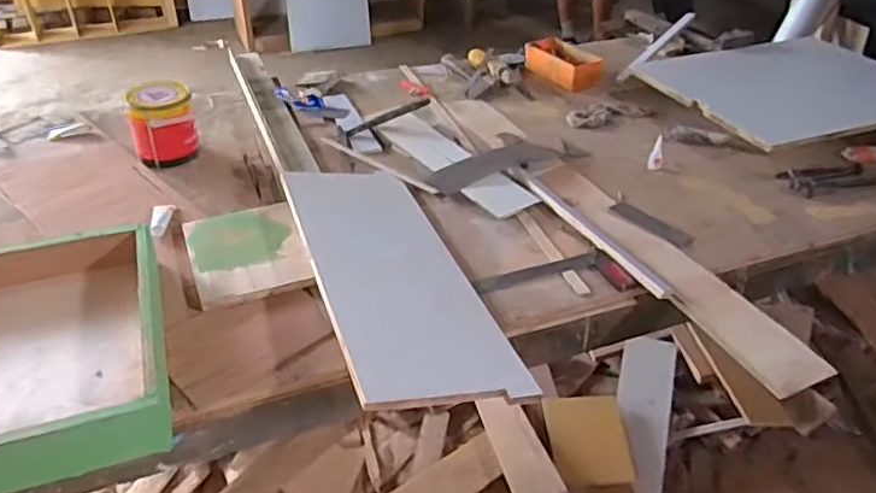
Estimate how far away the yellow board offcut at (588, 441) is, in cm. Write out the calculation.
Endpoints: (548, 442), (628, 442)
Actual size ≈ 21.5 cm
Size in pixels = 628 - 548 = 80 px
Focal length ≈ 670 px
Depth = focal length · actual size / size in pixels = 670 · 21.5 / 80 = 180.1 cm
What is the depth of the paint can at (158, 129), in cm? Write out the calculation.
Endpoints: (162, 80), (162, 168)
Actual size ≈ 21.7 cm
Size in pixels = 168 - 80 = 88 px
Depth = focal length · actual size / size in pixels = 670 · 21.7 / 88 = 165.2 cm
